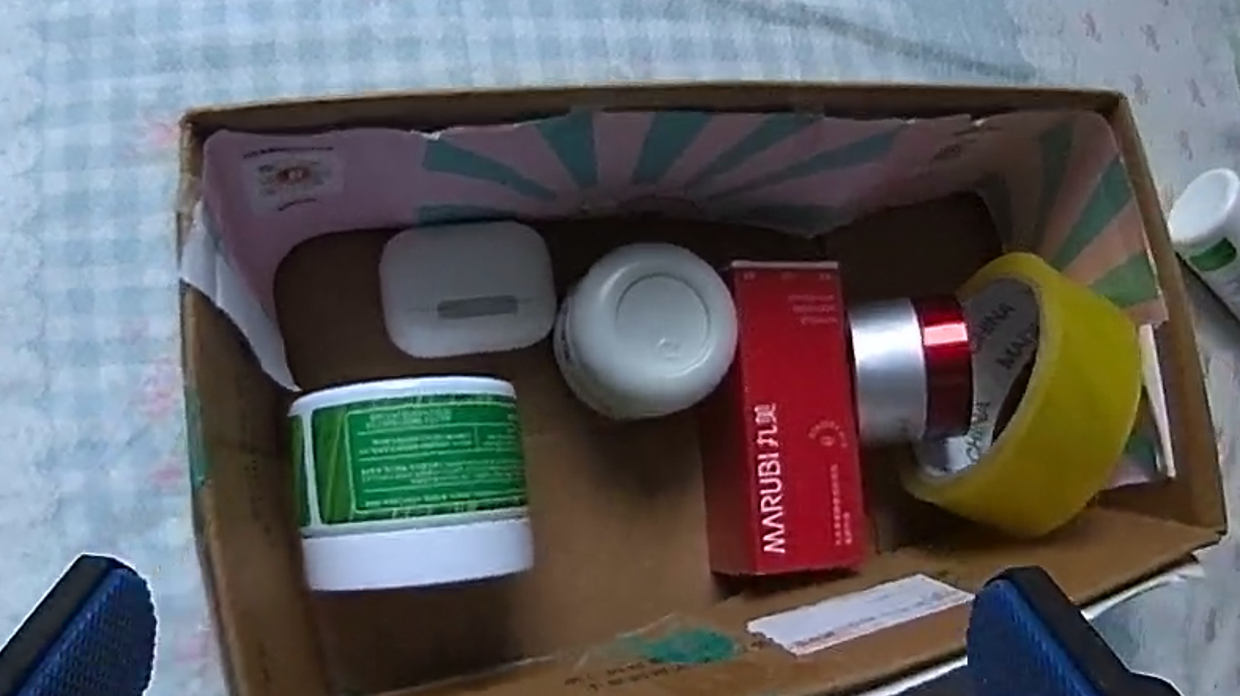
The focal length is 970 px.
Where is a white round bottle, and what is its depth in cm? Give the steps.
Pixel: (645, 328)
Edge pixels: (558, 331), (736, 331)
Apparent size = 736 - 558 = 178 px
Physical size ≈ 5.6 cm
Distance = focal length · physical size / apparent size = 970 · 5.6 / 178 = 30.5 cm
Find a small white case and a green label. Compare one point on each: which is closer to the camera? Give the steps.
Small white case: at (467, 288), depth ≈ 31.7 cm
Green label: at (412, 485), depth ≈ 25.1 cm
Compare the depths: 25.1 < 31.7
Answer: green label
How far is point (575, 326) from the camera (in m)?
0.298
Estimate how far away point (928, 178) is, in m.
0.350
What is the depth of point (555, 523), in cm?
32.1
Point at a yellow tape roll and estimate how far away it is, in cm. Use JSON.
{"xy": [1031, 396], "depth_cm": 27.8}
